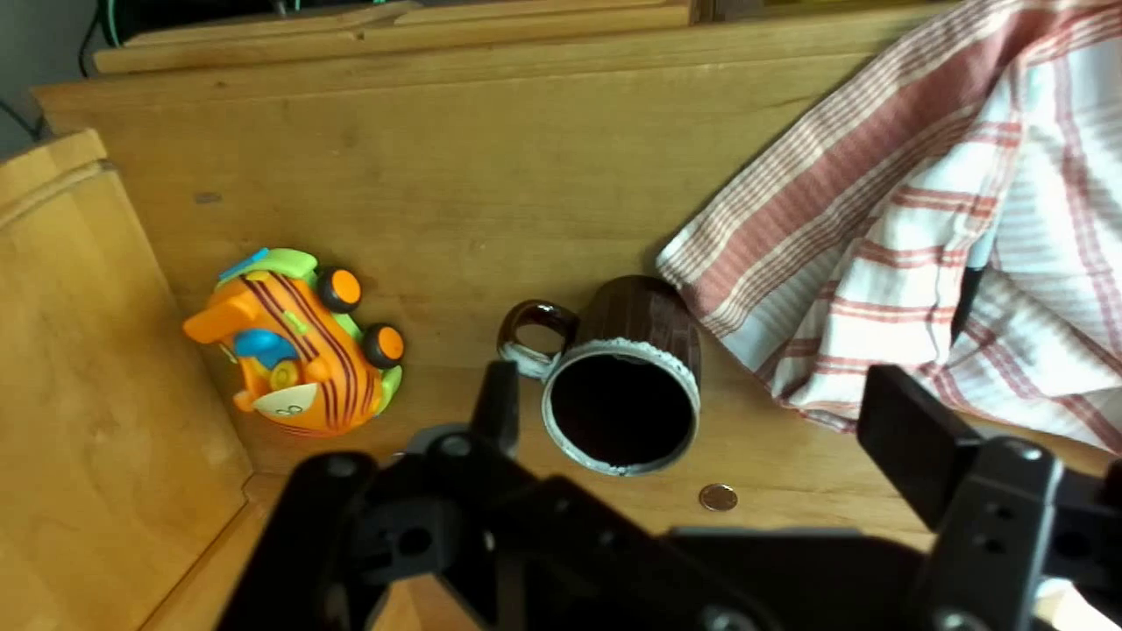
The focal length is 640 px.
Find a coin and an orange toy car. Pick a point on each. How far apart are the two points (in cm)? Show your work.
Coin: at (719, 498), depth ≈ 42.8 cm
Orange toy car: at (307, 350), depth ≈ 36.6 cm
Difference across the image ≈ 26.9 cm
Depth difference = 42.8 - 36.6 = 6.2 cm
Distance = √(difference across the image² + depth difference²) = √(26.9² + 6.2²) = 27.6 cm
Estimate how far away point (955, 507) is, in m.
0.093
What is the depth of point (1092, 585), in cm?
11.4
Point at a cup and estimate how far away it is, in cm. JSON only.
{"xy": [640, 312], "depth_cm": 30.3}
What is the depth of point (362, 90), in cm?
33.4
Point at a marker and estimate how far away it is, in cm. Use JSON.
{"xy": [968, 301], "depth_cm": 31.0}
